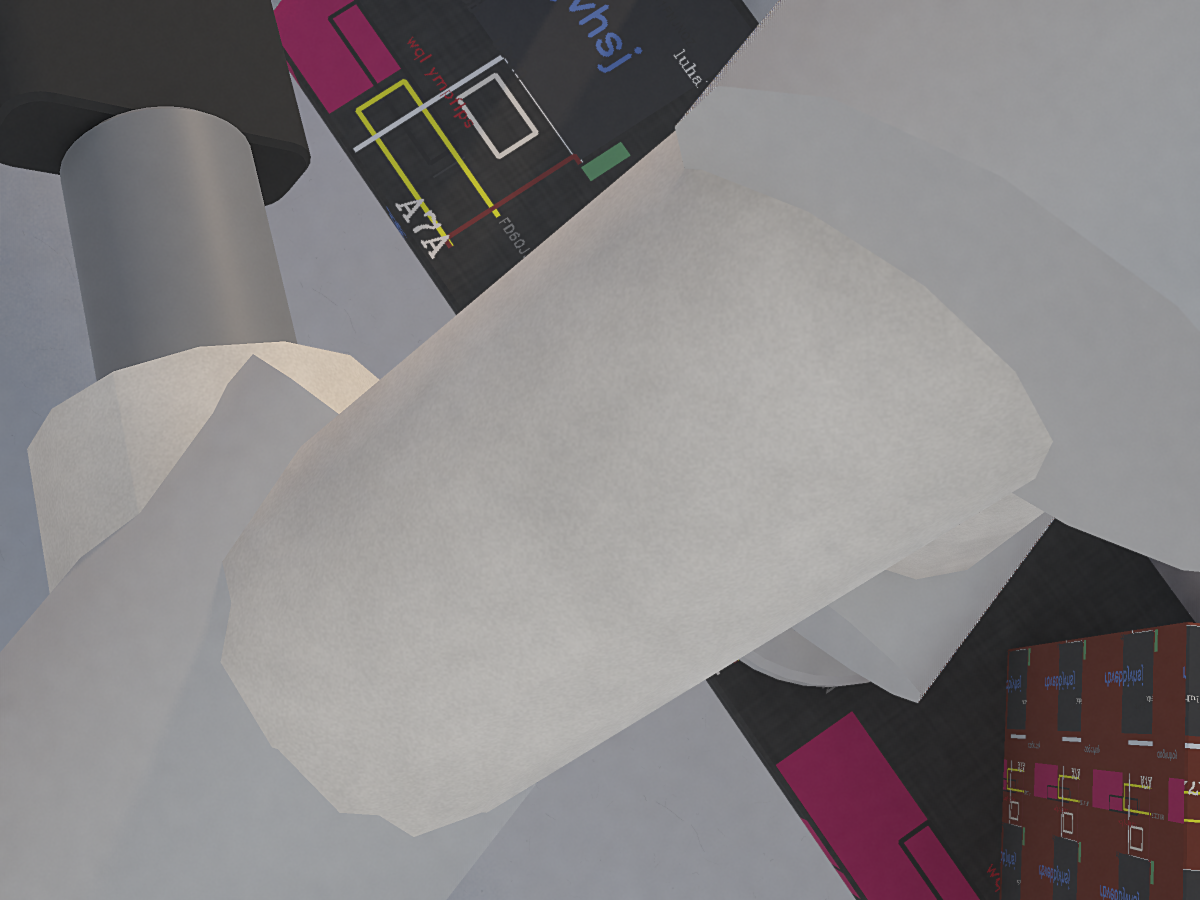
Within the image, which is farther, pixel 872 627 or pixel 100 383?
pixel 872 627

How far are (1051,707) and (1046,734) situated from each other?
0.042ft

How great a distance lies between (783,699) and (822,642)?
14.6cm

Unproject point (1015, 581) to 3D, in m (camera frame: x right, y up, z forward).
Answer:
(0.195, -0.062, 0.724)

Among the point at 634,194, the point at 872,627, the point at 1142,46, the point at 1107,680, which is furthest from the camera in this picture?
the point at 1107,680

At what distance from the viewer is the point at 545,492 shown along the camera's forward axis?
247mm

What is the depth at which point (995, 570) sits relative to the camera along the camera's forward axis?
20.49 inches

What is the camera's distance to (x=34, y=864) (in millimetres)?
278

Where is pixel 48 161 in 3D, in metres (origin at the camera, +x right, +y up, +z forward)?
(-0.135, 0.071, 0.380)

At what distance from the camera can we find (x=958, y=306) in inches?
8.32

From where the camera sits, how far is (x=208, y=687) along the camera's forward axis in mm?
284

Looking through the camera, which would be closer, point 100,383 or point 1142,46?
point 1142,46

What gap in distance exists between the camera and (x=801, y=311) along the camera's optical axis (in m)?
0.222

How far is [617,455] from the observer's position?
0.786 ft

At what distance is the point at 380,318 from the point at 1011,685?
36.37 inches

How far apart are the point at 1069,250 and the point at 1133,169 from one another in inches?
0.43

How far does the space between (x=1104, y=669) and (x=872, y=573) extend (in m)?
0.354

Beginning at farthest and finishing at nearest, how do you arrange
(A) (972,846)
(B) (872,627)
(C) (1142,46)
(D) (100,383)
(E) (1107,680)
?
(A) (972,846)
(E) (1107,680)
(B) (872,627)
(D) (100,383)
(C) (1142,46)

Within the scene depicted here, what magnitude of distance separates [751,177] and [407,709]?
11.2 cm

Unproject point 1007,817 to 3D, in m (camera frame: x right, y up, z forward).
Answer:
(0.184, -0.166, 0.697)

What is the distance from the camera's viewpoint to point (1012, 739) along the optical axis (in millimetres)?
698

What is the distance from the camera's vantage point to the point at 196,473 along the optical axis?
1.001 ft

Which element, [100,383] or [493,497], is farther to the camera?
[100,383]
